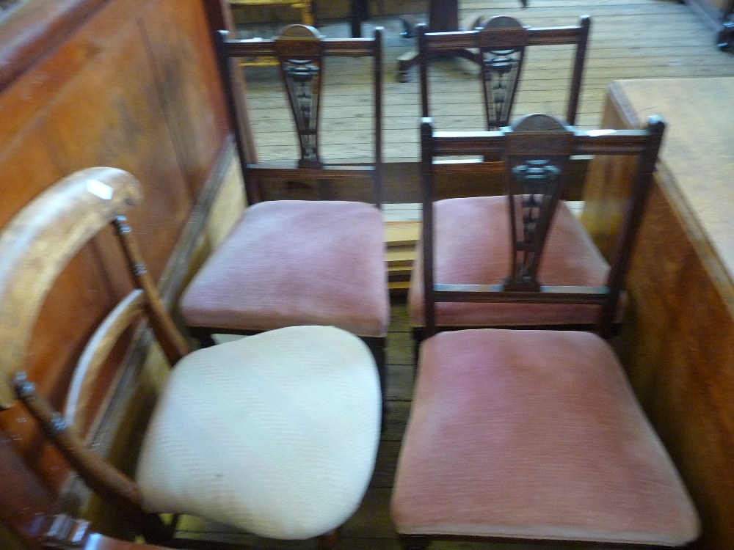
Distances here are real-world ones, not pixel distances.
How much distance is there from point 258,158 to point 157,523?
1.58 meters

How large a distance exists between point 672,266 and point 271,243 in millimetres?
881

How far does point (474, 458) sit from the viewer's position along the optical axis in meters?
0.90

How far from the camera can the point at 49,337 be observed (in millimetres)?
931

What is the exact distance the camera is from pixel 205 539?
4.35 ft

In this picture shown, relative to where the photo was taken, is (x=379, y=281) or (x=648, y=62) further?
(x=648, y=62)

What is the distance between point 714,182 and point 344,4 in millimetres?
3256

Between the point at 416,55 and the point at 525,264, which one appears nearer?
the point at 525,264

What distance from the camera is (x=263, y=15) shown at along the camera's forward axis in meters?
3.57

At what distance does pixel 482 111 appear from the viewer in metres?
2.65

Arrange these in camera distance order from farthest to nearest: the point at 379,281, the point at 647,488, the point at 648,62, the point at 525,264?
the point at 648,62, the point at 379,281, the point at 525,264, the point at 647,488

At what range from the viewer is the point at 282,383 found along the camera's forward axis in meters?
1.02

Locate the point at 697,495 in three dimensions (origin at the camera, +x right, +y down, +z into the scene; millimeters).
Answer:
(597, 398, 1000)

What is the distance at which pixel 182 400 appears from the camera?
102 centimetres

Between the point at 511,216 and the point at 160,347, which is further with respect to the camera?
the point at 160,347

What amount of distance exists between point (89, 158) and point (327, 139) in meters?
1.58

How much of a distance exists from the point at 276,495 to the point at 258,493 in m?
0.03

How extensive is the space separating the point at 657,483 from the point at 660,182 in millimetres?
615

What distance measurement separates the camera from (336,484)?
0.89 metres

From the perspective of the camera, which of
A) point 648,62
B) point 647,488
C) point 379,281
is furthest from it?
point 648,62

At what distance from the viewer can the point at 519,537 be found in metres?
0.86

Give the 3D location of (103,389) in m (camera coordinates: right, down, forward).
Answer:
(-0.52, 0.23, 1.09)

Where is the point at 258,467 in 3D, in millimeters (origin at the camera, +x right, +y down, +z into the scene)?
(-176, 312, 898)
